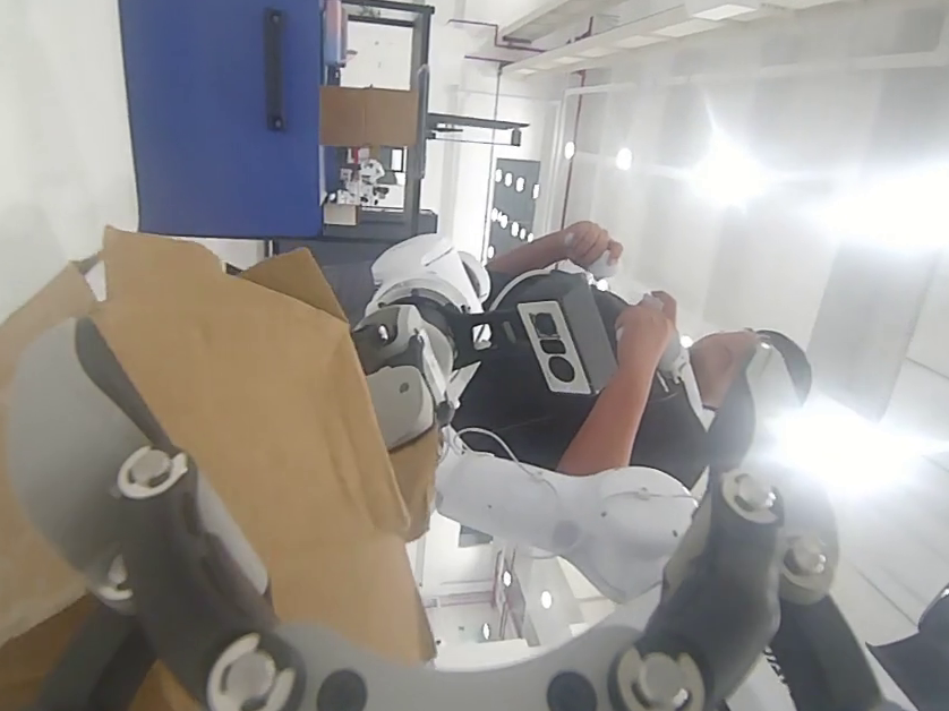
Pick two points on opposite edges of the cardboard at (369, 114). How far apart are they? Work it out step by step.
Real span ≈ 8.2 cm
Edge pixels: (369, 145), (370, 88)
Span in the image = √((370 − 369)² + (145 − 88)²) = 57 px
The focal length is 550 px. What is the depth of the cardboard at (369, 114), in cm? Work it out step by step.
Distance from the camera = focal length × real span ÷ span in the image = 550 × 8.2 ÷ 57 = 79.1 cm
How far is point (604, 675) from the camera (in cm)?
6.2
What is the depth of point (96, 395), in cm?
8.6
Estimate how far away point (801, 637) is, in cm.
8.0
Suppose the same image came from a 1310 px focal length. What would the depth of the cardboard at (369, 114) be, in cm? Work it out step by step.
Distance from the camera = focal length × real span ÷ span in the image = 1310 × 8.2 ÷ 57 = 188.5 cm
